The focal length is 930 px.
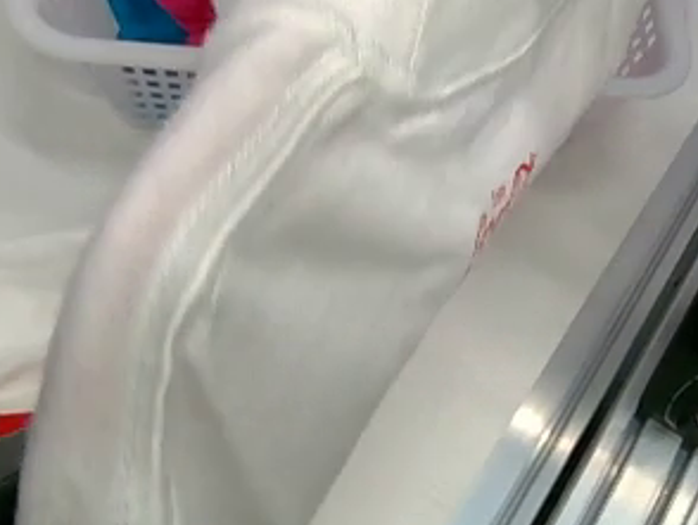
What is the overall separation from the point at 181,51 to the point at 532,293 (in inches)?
8.95

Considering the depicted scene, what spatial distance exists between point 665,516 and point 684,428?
0.05 m

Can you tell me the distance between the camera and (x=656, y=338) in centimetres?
51.1

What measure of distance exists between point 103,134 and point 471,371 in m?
0.25

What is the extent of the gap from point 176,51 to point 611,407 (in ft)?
0.94

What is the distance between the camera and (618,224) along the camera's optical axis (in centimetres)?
54.9

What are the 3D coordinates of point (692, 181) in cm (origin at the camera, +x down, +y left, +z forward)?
(-5.2, -22.1, 57.1)

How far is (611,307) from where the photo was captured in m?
0.52

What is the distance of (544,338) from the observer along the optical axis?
0.51 m

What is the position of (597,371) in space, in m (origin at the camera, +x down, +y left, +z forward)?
(0.061, -0.138, 0.501)

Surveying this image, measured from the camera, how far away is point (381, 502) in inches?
18.03

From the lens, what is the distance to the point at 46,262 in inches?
20.07

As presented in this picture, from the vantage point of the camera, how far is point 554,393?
49.2 centimetres

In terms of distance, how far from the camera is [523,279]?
1.722 feet

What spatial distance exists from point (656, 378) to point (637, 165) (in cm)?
14.9

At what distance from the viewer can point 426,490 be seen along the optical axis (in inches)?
18.19

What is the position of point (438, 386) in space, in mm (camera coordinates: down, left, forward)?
(65, -48, 489)
